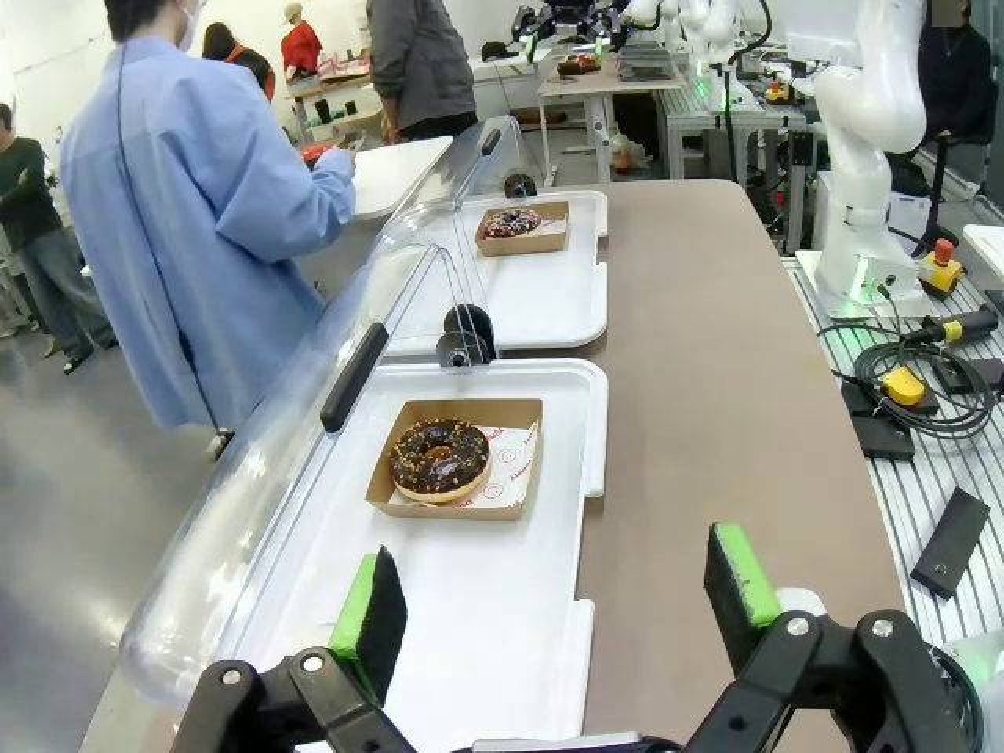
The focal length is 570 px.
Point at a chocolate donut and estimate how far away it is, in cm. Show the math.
Position in the image: (441, 458)
Edge pixels: (389, 461), (488, 461)
Size in the image = 488 − 389 = 99 px
Actual size ≈ 9.1 cm
Distance = focal length × actual size / size in the image = 570 × 9.1 / 99 = 52.4 cm
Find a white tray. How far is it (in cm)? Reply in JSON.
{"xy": [493, 665], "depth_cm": 37.2}
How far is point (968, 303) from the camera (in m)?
0.789
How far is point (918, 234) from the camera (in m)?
1.776
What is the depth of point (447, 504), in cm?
48.4
